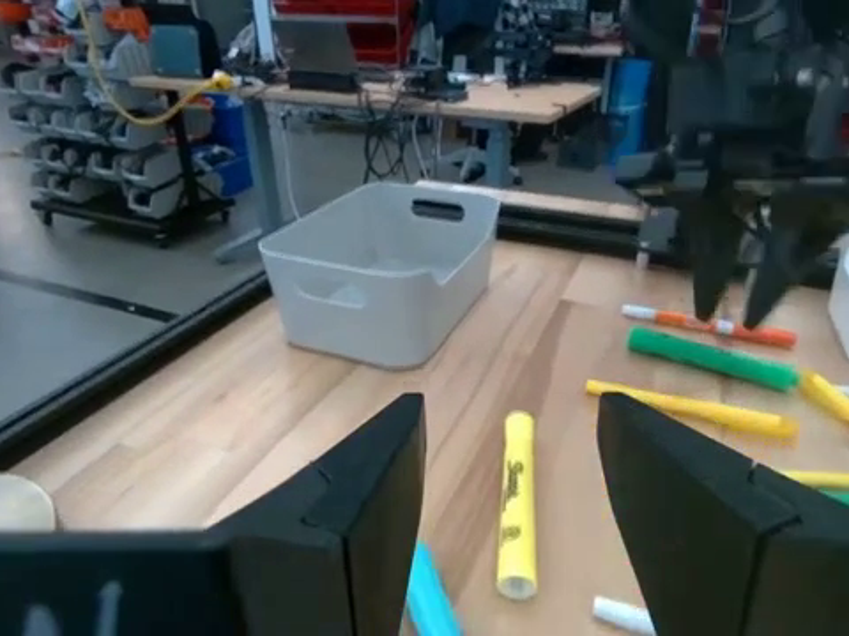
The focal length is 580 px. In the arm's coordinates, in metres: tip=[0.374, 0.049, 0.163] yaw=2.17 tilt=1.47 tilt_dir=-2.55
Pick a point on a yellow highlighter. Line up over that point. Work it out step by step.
Yellow highlighter: pixel (745, 421)
Spot straight below the gripper: below the picture
Offset right in the picture ≈ 0.176 m
Offset up in the picture ≈ 0.214 m
Picture right, in the arm's axes = (cos(yaw), sin(yaw)) = (cos(2.17), sin(2.17)) = (-0.564, 0.826)
Picture up, in the arm's axes = (-sin(yaw), cos(yaw)) = (-0.826, -0.564)
Move = offset right × picture right + offset up × picture up = 0.176 × (-0.564, 0.826) + 0.214 × (-0.826, -0.564) = (-0.276, 0.025) m
New position = tip + move = (0.374, 0.049) + (-0.276, 0.025) = (0.098, 0.074) m
Distance to move = √((-0.276)² + 0.025²) = 0.277 m
Lined up already (within 0.02 m)? 0.277 ≥ 0.02, so no
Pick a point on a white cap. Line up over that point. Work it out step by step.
White cap: pixel (611, 608)
Spot straight below the gripper: below the picture
Offset right in the picture ≈ 0.061 m
Offset up in the picture ≈ 0.084 m
Picture right, in the arm's axes = (cos(yaw), sin(yaw)) = (cos(2.17), sin(2.17)) = (-0.564, 0.826)
Picture up, in the arm's axes = (-sin(yaw), cos(yaw)) = (-0.826, -0.564)
Move = offset right × picture right + offset up × picture up = 0.061 × (-0.564, 0.826) + 0.084 × (-0.826, -0.564) = (-0.104, 0.003) m
New position = tip + move = (0.374, 0.049) + (-0.104, 0.003) = (0.270, 0.052) m
Distance to move = √((-0.104)² + 0.003²) = 0.104 m
Lined up already (within 0.02 m)? 0.104 ≥ 0.02, so no
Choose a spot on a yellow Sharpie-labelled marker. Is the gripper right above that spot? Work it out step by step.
Yellow Sharpie-labelled marker: pixel (842, 477)
Spot straight below the gripper: below the picture
Offset right in the picture ≈ 0.210 m
Offset up in the picture ≈ 0.162 m
Picture right, in the arm's axes = (cos(yaw), sin(yaw)) = (cos(2.17), sin(2.17)) = (-0.564, 0.826)
Picture up, in the arm's axes = (-sin(yaw), cos(yaw)) = (-0.826, -0.564)
Move = offset right × picture right + offset up × picture up = 0.210 × (-0.564, 0.826) + 0.162 × (-0.826, -0.564) = (-0.252, 0.082) m
New position = tip + move = (0.374, 0.049) + (-0.252, 0.082) = (0.122, 0.131) m
Distance to move = √((-0.252)² + 0.082²) = 0.265 m
Lined up (within 0.02 m)? 0.265 ≥ 0.02, so no
